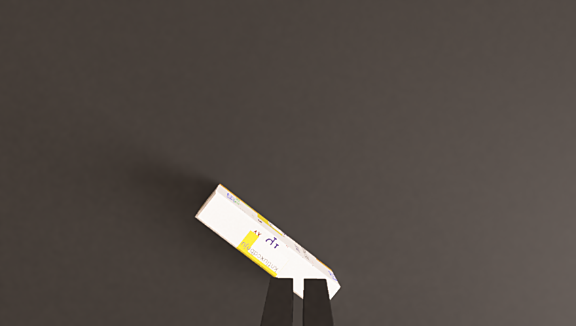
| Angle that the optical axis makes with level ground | 84° |
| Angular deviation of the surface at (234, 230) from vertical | 90° |
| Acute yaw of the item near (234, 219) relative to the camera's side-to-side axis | 39° |
